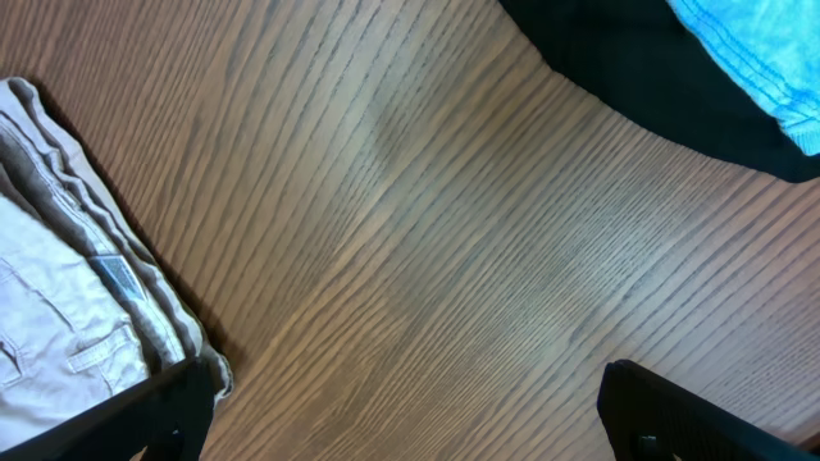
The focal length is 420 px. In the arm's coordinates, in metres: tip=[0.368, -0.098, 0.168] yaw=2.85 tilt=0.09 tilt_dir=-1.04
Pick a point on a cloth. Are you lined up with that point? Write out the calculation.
Cloth: pixel (622, 46)
Where the gripper would land: (426, 182)
Gap right in the image ≈ 0.102 m
Gap up in the image ≈ 0.079 m
Image right, in the arm's axes = (cos(yaw), sin(yaw)) = (cos(2.85), sin(2.85)) = (-0.958, 0.287)
Image up, in the arm's axes = (-sin(yaw), cos(yaw)) = (-0.287, -0.958)
Move = gap right * image right + gap up * image up = 0.102 * (-0.958, 0.287) + 0.079 * (-0.287, -0.958) = (-0.120, -0.046) m
New position = tip + move = (0.368, -0.098) + (-0.120, -0.046) = (0.248, -0.144) m
Distance to move = sqrt((-0.120)^2 + (-0.046)^2) = 0.129 m
Lined up (within 0.02 m)? 0.129 >= 0.02, so no
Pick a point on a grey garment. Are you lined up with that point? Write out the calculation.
Grey garment: pixel (60, 151)
Where the gripper would land: (426, 182)
Gap right in the image ≈ -0.245 m
Gap up in the image ≈ 0.015 m
Image right, in the arm's axes = (cos(yaw), sin(yaw)) = (cos(2.85), sin(2.85)) = (-0.958, 0.287)
Image up, in the arm's axes = (-sin(yaw), cos(yaw)) = (-0.287, -0.958)
Move = gap right * image right + gap up * image up = -0.245 * (-0.958, 0.287) + 0.015 * (-0.287, -0.958) = (0.230, -0.085) m
New position = tip + move = (0.368, -0.098) + (0.230, -0.085) = (0.598, -0.183) m
Distance to move = sqrt(0.230^2 + (-0.085)^2) = 0.245 m
Lined up (within 0.02 m)? 0.245 >= 0.02, so no
